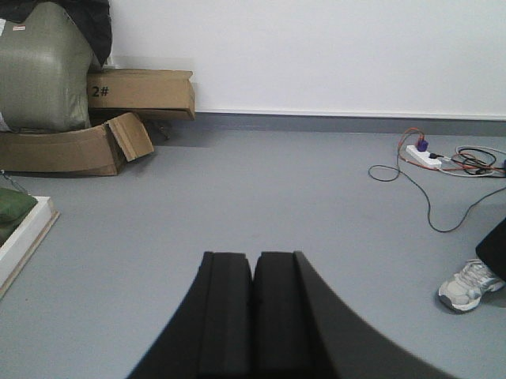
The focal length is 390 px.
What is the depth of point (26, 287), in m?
1.299
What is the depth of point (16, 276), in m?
1.337
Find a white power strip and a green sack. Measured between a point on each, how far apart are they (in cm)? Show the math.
White power strip: at (421, 155), depth ~ 207.9 cm
Green sack: at (16, 204), depth ~ 142.6 cm
Gap in the image plane ~ 174.8 cm
Depth gap = 207.9 - 142.6 = 65.3 cm
Distance = sqrt(gap in the image plane**2 + depth gap**2) = sqrt(174.8**2 + 65.3**2) = 186.6 cm
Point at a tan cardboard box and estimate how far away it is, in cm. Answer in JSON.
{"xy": [155, 94], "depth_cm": 194.9}
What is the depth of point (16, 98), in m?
1.641
